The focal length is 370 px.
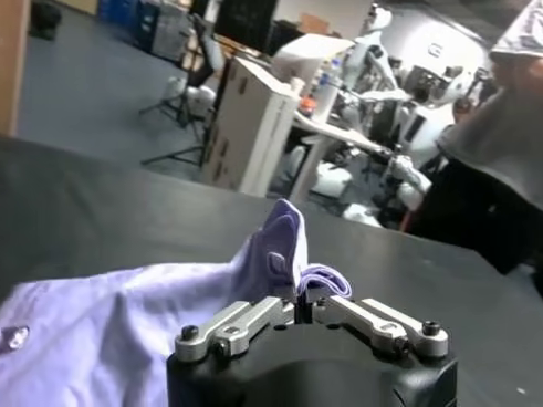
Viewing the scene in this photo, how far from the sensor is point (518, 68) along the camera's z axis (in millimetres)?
982

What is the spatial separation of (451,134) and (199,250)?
1.02 metres

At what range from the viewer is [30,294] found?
0.31 meters

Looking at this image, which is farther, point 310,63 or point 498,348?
point 310,63

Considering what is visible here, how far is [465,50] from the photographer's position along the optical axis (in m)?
6.37

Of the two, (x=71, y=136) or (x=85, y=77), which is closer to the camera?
(x=71, y=136)

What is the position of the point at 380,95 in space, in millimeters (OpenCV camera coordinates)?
(803, -786, 2645)

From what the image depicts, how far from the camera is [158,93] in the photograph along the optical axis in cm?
394.2

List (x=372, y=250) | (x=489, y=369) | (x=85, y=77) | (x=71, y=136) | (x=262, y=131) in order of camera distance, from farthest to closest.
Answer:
(x=85, y=77) > (x=71, y=136) > (x=262, y=131) > (x=372, y=250) > (x=489, y=369)

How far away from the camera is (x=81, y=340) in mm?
272

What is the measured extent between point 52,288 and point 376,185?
384.8 cm

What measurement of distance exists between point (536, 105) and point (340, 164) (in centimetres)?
135.9

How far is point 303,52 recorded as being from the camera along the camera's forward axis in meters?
2.57

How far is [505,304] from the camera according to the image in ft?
2.18

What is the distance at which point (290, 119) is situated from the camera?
4.342 ft

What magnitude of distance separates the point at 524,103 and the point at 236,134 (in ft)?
3.37

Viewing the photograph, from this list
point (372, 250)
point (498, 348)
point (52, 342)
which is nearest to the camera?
point (52, 342)

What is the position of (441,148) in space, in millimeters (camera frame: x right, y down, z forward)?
(551, -176, 1157)

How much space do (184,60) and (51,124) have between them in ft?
11.37

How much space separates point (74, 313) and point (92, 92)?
3.38 m

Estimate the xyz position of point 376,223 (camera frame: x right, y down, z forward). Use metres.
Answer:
(0.640, 0.124, 2.192)

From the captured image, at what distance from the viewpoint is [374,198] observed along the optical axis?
3.53 m
